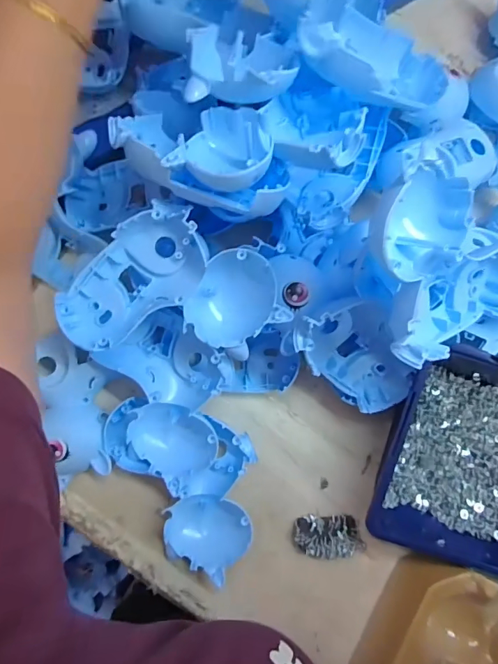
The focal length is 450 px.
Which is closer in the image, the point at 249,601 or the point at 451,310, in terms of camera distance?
the point at 451,310

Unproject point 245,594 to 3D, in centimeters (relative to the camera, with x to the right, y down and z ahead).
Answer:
(-0.3, 22.9, 39.2)

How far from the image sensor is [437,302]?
31.4cm

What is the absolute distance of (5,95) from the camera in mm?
225

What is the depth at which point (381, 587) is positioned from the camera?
1.335ft

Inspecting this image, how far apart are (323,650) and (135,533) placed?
196 mm

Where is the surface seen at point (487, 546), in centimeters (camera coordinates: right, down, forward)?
(20.6, 18.5, 38.7)

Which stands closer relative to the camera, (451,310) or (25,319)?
(25,319)

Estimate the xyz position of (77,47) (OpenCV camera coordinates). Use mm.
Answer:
(-93, -154, 243)

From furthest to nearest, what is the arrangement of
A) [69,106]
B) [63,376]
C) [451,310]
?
[63,376] > [451,310] > [69,106]

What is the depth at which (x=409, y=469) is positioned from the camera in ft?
1.30

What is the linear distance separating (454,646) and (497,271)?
1.001ft

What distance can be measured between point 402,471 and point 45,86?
0.39 m

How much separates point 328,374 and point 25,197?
0.25 metres

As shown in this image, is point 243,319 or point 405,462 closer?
point 243,319

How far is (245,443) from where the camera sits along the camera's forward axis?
379 millimetres

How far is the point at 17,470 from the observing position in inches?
8.02

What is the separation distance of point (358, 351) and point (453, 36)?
1.102 ft

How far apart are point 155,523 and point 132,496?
0.102 feet

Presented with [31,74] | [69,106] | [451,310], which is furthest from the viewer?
[451,310]

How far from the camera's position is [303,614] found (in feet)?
1.31

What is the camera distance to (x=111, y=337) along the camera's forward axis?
332 mm

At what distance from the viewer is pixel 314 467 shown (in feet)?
1.36
